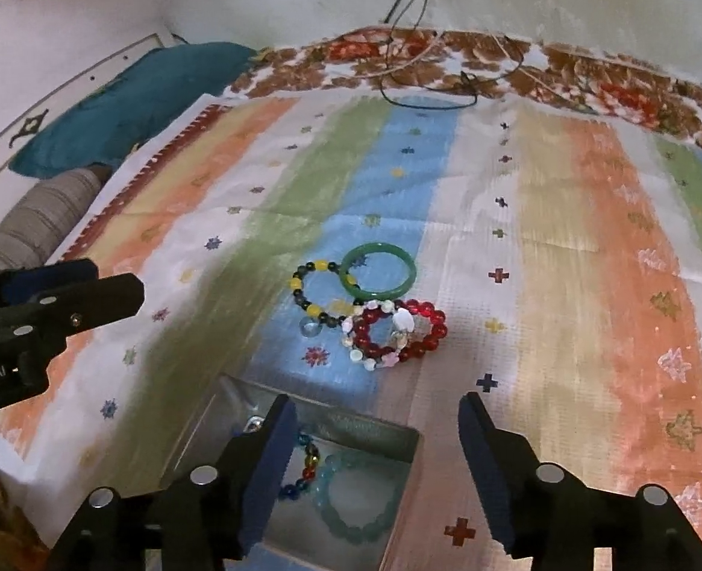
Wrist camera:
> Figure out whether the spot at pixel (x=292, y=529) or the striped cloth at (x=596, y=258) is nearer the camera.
spot at pixel (x=292, y=529)
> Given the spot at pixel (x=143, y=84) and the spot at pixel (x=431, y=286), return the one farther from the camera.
spot at pixel (x=143, y=84)
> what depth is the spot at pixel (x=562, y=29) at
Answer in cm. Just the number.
65.8
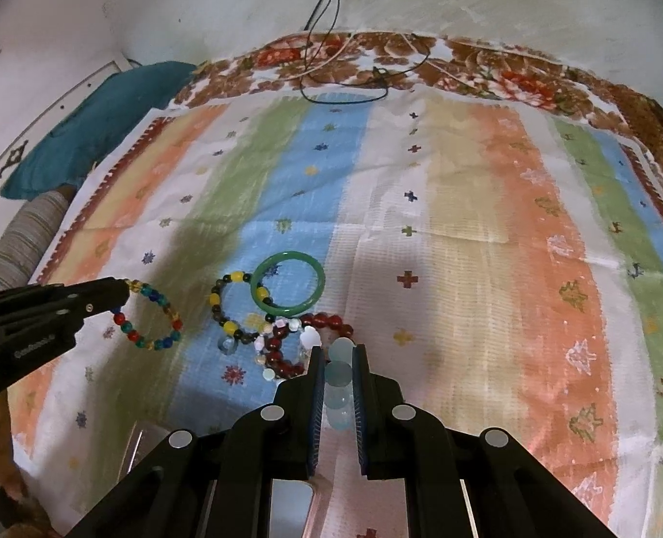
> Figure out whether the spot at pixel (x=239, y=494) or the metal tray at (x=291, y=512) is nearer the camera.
spot at pixel (x=239, y=494)
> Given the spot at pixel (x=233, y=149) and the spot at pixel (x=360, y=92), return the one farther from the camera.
spot at pixel (x=360, y=92)
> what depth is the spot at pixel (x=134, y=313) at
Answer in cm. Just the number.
29.8
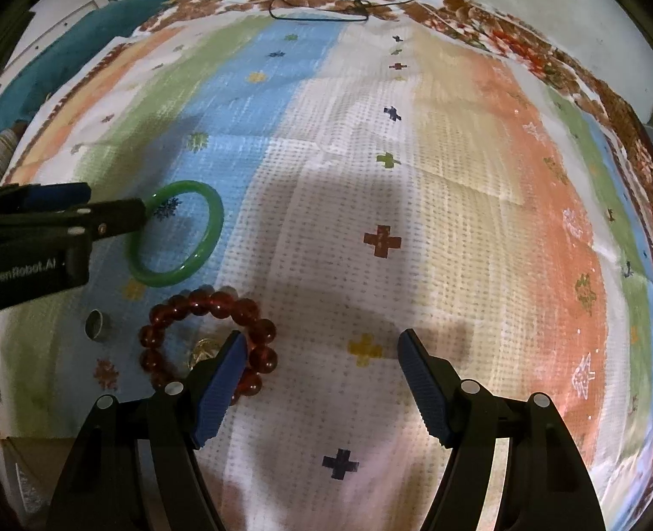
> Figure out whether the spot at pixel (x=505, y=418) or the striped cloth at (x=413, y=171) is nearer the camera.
spot at pixel (x=505, y=418)
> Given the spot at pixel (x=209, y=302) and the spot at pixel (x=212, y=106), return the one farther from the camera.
spot at pixel (x=212, y=106)
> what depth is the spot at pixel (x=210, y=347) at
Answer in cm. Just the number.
11.8
